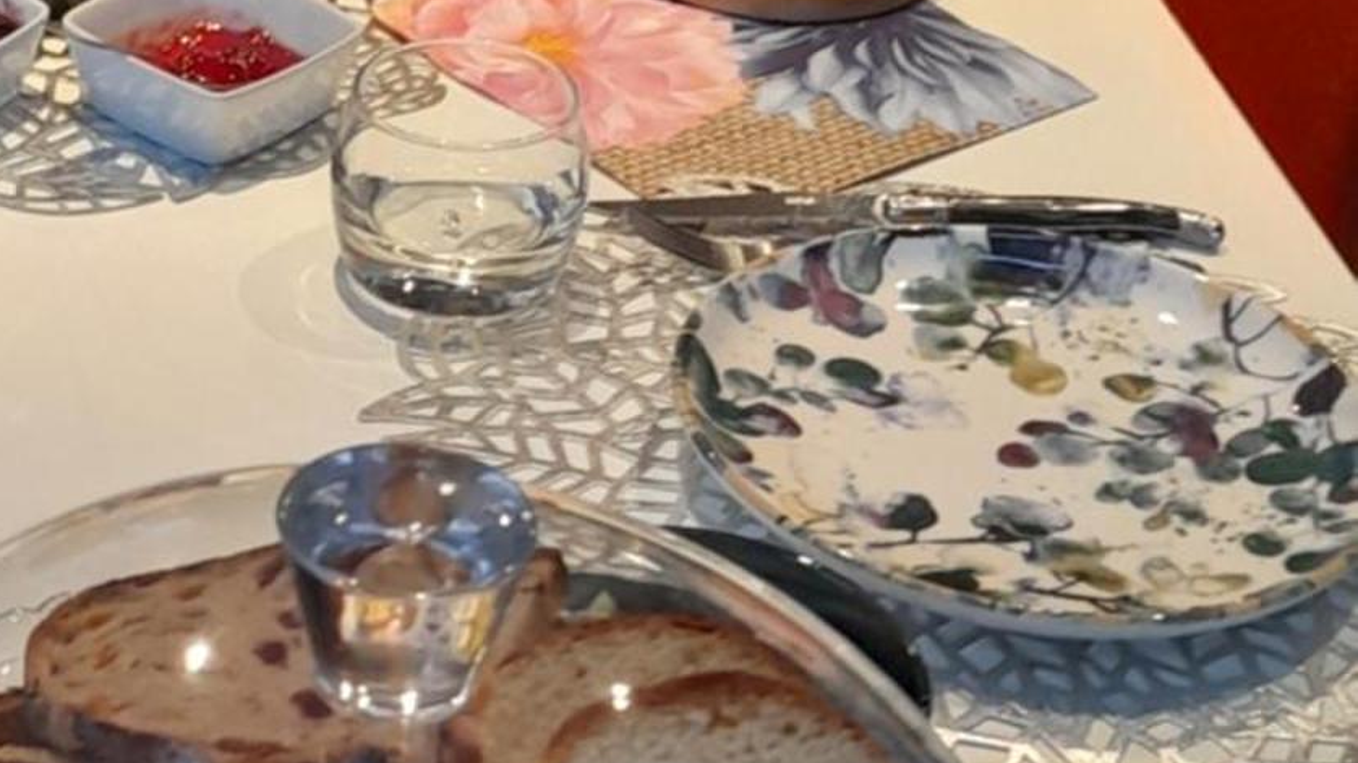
spatial distance point [308, 238] to the table knife at [937, 214] = 0.22 m
direct distance point [969, 316]–point [391, 754] = 0.47 m
range to the table knife at [937, 214] = 1.64 m
point [308, 238] behind point [391, 754] (depth) = 0.48 m
point [969, 316] camera depth = 1.61 m
camera depth of point [811, 297] = 1.61 m
